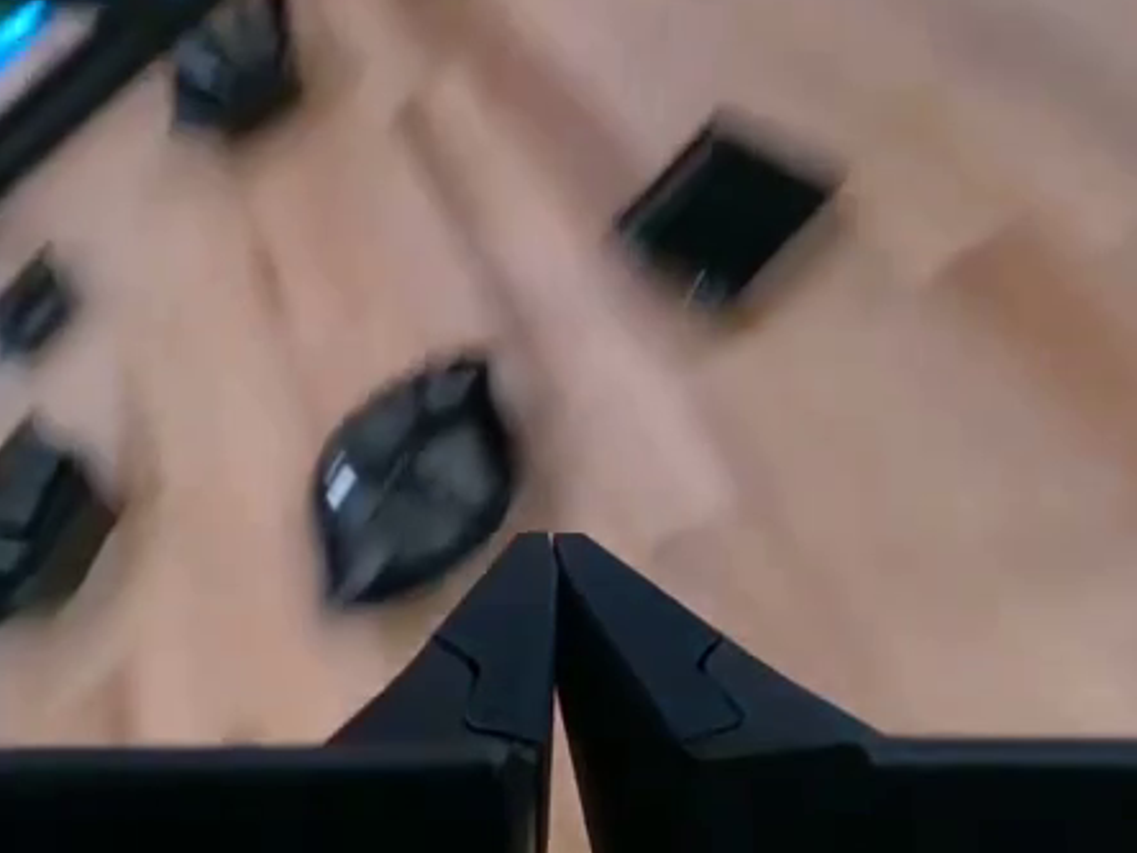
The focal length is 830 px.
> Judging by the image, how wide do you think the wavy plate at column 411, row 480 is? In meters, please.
Approximately 0.079 meters.
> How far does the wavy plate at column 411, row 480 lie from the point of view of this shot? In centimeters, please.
That's 30.1 centimeters.
